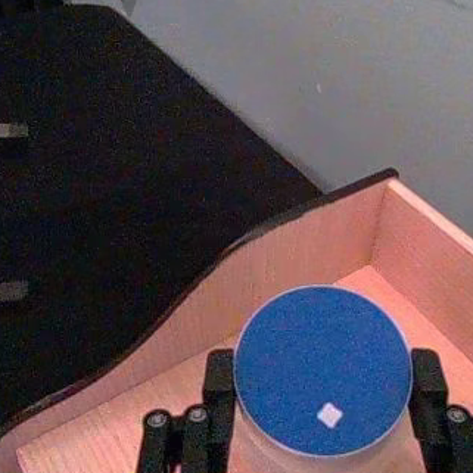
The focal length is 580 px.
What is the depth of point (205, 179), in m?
0.467
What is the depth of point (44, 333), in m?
0.343
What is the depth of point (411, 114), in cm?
36.3
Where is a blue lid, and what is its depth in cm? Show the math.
Location: (320, 358)
Opposite edges: (235, 371), (410, 371)
Apparent span = 410 - 235 = 175 px
Physical span ≈ 4.6 cm
Depth = focal length · physical span / apparent span = 580 · 4.6 / 175 = 15.2 cm
